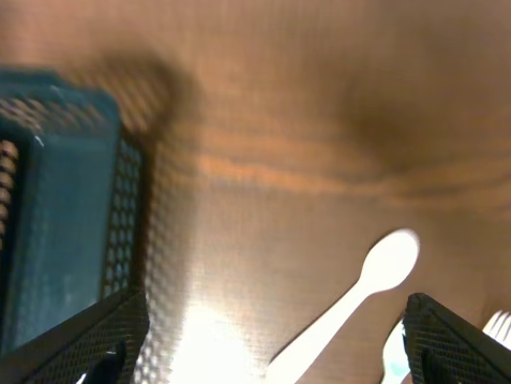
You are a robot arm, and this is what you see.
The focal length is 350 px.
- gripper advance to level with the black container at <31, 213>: 177 mm
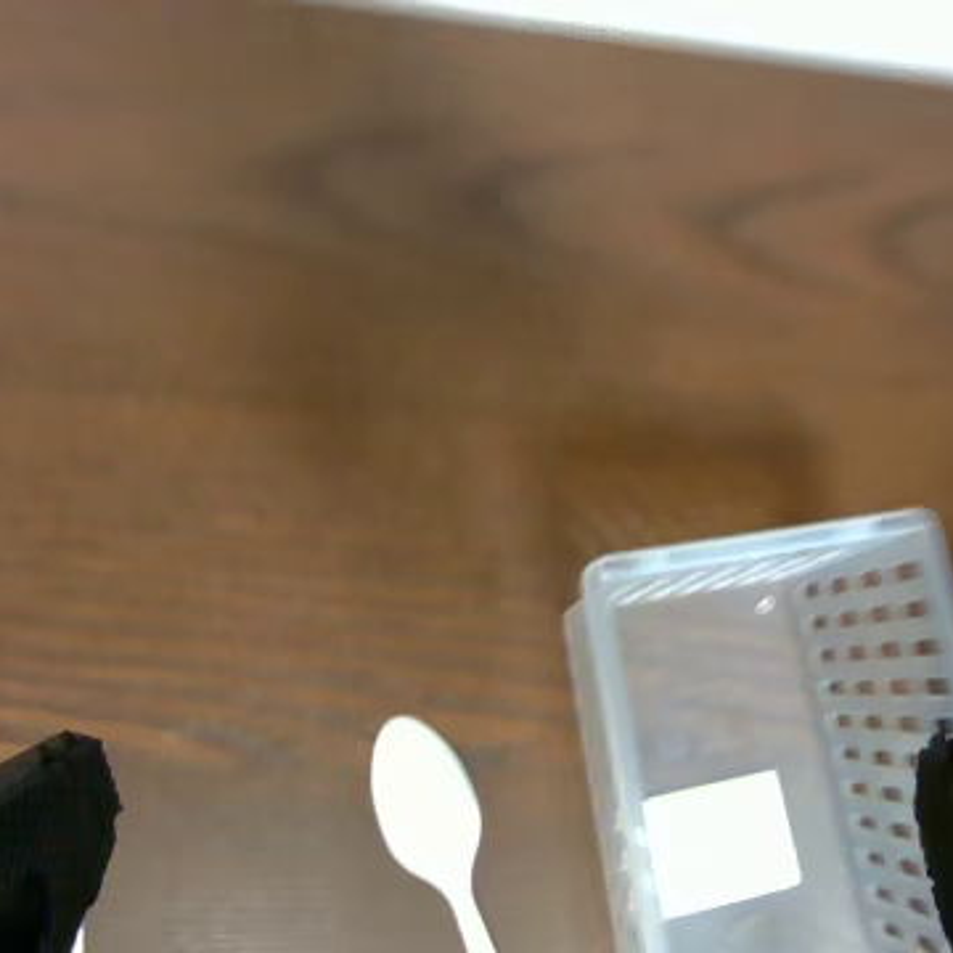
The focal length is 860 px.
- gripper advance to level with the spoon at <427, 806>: 173 mm
